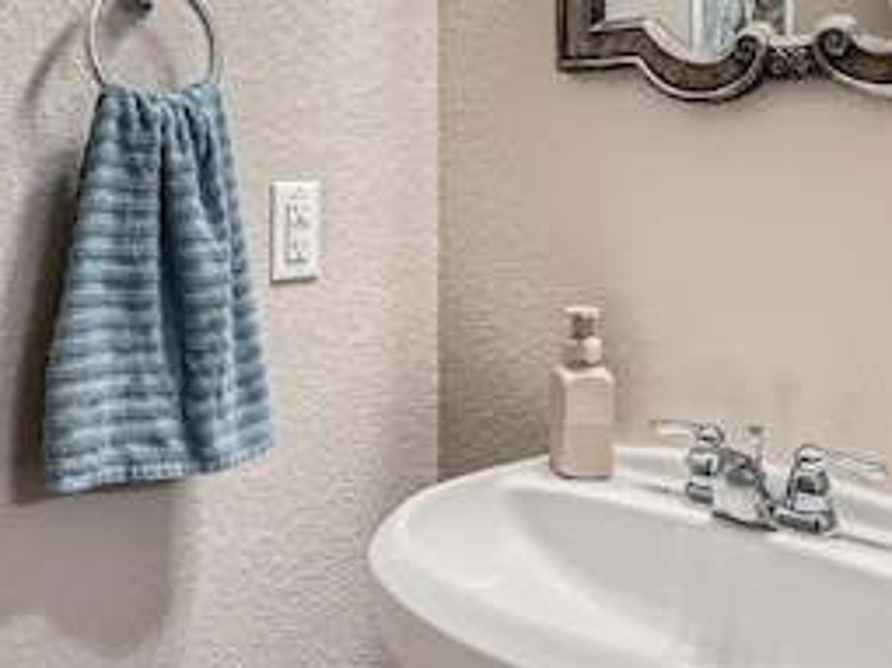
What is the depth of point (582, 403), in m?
1.242
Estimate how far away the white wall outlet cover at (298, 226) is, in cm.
132.2
